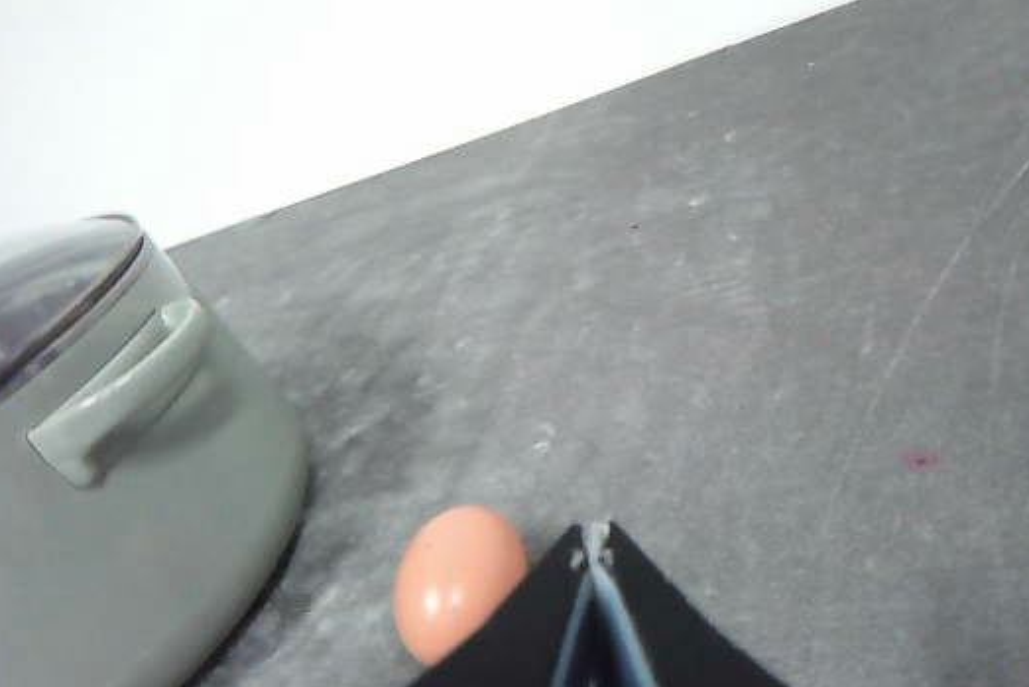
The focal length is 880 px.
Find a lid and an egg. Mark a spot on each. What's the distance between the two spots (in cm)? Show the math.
Lid: pixel (20, 290), depth ≈ 42.7 cm
Egg: pixel (463, 563), depth ≈ 28.6 cm
Gap in the image plane ≈ 25.4 cm
Depth gap = 42.7 - 28.6 = 14.1 cm
Total distance = √(gap in the image plane² + depth gap²) = √(25.4² + 14.1²) = 29.1 cm
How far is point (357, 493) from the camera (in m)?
0.409
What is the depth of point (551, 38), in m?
0.748
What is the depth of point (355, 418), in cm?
46.9
